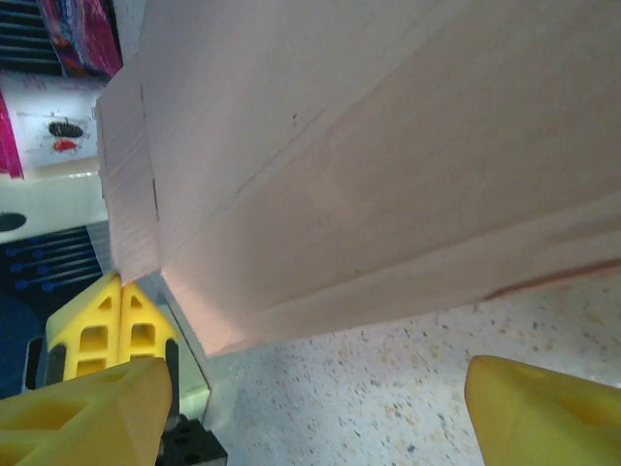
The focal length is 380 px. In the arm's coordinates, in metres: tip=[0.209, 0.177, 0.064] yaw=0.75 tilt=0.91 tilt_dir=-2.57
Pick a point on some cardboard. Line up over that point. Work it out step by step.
Cardboard: pixel (328, 186)
Where the gripper would land: (447, 308)
Gap right in the picture ≈ -0.002 m
Gap up in the picture ≈ 0.047 m
Picture right, in the arm's axes = (cos(yaw), sin(yaw)) = (cos(0.75), sin(0.75)) = (0.732, 0.682)
Picture up, in the arm's axes = (-sin(yaw), cos(yaw)) = (-0.682, 0.732)
Move = gap right · picture right + gap up · picture up = -0.002 · (0.732, 0.682) + 0.047 · (-0.682, 0.732) = (-0.034, 0.033) m
Target = tip + move = (0.209, 0.177) + (-0.034, 0.033) = (0.175, 0.210) m
Distance to move = √((-0.034)² + 0.033²) = 0.047 m
Lined up before the move (within 0.02 m)? 0.047 ≥ 0.02, so no
